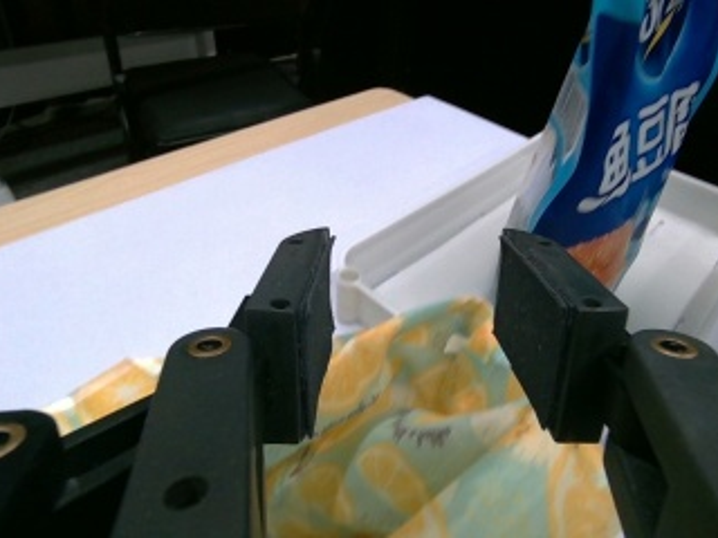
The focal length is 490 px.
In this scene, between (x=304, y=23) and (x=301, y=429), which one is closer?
(x=301, y=429)

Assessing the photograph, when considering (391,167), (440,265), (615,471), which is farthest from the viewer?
(391,167)

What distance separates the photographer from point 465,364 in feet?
0.676

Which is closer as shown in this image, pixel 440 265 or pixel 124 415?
pixel 124 415

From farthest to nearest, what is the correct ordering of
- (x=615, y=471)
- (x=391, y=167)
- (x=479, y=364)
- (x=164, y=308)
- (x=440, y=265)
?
(x=391, y=167), (x=440, y=265), (x=164, y=308), (x=479, y=364), (x=615, y=471)

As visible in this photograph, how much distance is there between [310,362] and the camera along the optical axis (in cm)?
8.3

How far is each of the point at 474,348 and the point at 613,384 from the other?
13.6cm

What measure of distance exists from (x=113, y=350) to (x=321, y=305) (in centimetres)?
26.1

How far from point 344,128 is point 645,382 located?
0.523 metres

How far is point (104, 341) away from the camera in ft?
1.024

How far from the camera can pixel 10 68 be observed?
1.396 meters

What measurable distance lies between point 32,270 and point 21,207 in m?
0.115

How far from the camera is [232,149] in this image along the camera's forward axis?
538mm

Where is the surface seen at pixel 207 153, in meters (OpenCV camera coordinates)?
(-0.161, -0.124, 0.530)

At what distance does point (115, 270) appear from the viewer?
1.189 feet

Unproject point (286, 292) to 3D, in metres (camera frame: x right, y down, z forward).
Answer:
(-0.012, 0.004, 0.083)

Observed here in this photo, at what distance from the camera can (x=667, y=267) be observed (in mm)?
388

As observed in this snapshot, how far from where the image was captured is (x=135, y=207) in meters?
0.423

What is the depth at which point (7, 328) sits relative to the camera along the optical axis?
31.8 cm

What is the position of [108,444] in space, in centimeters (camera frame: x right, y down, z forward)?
(-3.4, 2.4, 6.8)

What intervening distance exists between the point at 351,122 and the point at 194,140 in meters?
0.596

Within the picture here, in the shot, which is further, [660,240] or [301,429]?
[660,240]

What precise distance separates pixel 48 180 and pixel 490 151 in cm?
154.0
